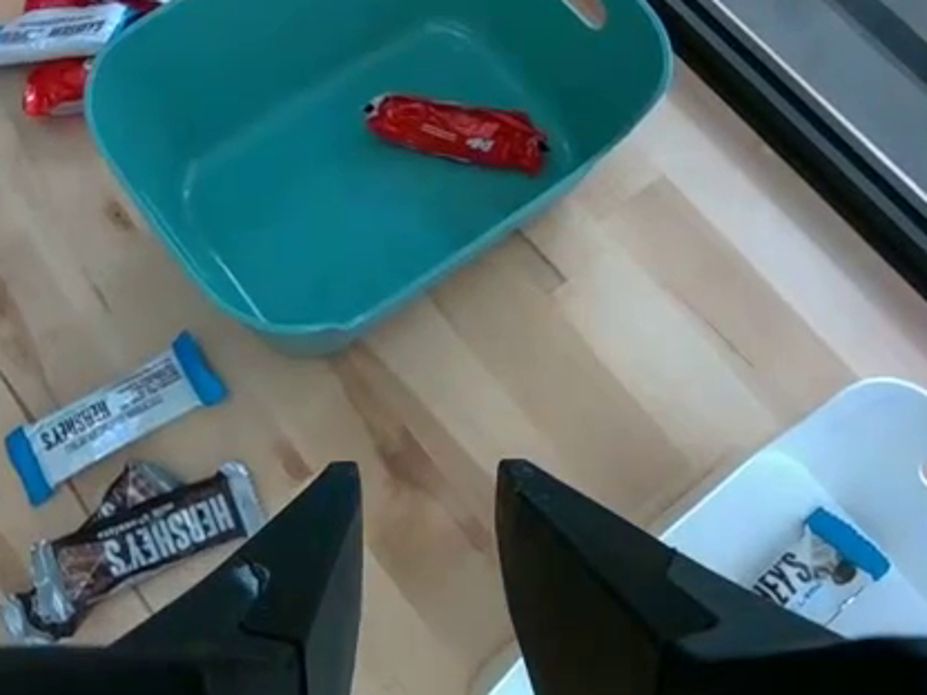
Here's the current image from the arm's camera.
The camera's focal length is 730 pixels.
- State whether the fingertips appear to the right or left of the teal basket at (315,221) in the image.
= right
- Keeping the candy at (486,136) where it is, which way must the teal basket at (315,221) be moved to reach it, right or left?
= right
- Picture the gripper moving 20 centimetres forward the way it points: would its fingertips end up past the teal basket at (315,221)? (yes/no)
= no
